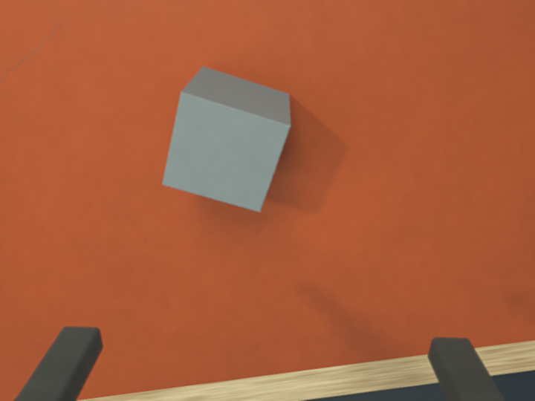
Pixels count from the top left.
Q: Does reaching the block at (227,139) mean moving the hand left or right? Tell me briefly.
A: Left.
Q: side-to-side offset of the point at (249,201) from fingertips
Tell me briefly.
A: Just about 0.008 meters left.
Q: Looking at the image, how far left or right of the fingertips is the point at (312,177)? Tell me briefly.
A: 0.023 meters right, roughly.
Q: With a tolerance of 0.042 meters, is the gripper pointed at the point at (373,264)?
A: No.
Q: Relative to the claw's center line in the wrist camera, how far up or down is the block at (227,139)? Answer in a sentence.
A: Nudge it 0.041 meters up.
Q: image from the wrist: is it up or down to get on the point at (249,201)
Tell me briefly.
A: Up, toward the point at (249,201).
